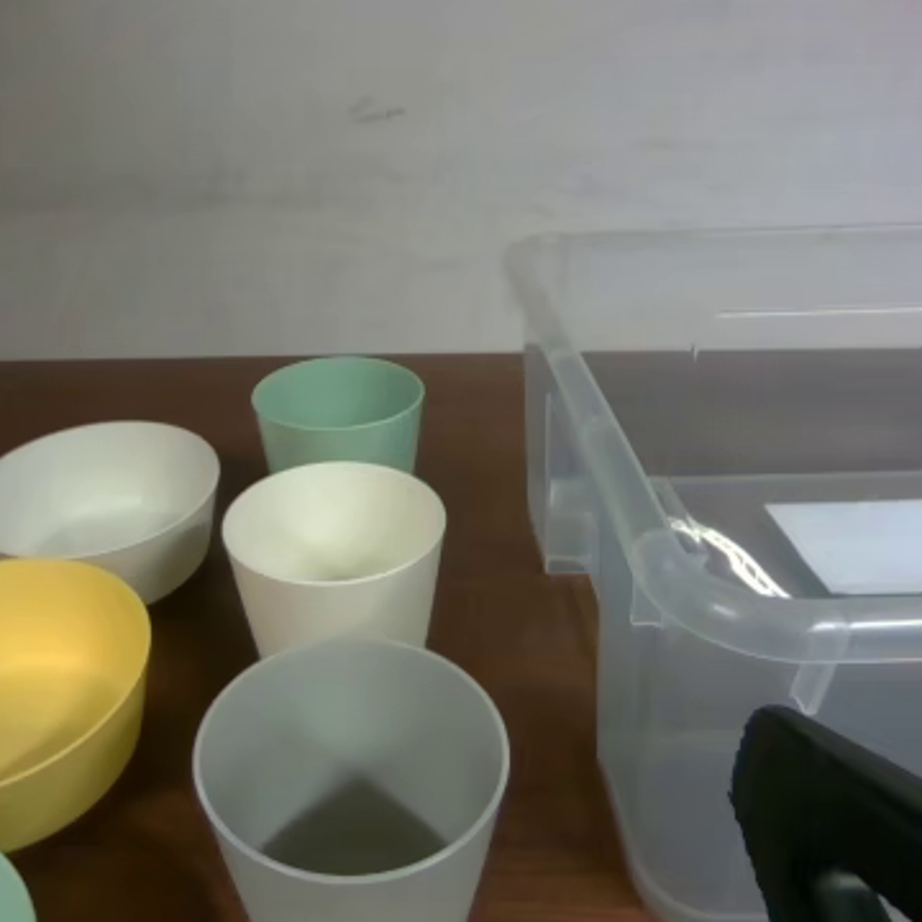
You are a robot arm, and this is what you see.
- Across the image, toward the container at 877,370, which way does the bowl at 1,651 need to go? Left or right?
1. right 2. left
- 1
- In image coordinates, must the green cup at 336,405 move up or down to reach the bowl at 1,651?
1. up 2. down
- 2
- Locate the bowl at 1,651 first; is the green cup at 336,405 on its left or right side in the image?
1. right 2. left
- 1
- Should the bowl at 1,651 go down or up in the frame in order to reach the container at 877,370?
1. down 2. up
- 2
- Seen from the wrist camera, is moving the bowl at 1,651 toward the white cup at 331,528 a move to the right or to the left?
1. left 2. right
- 2
